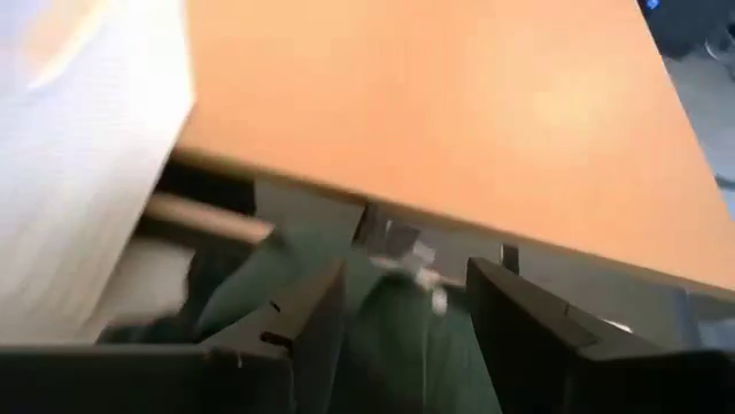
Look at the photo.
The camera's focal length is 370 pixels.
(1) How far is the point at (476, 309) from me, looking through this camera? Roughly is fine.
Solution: ~96 mm
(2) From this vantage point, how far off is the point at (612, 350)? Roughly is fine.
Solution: ~57 mm
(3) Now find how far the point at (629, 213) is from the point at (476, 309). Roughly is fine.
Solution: ~443 mm
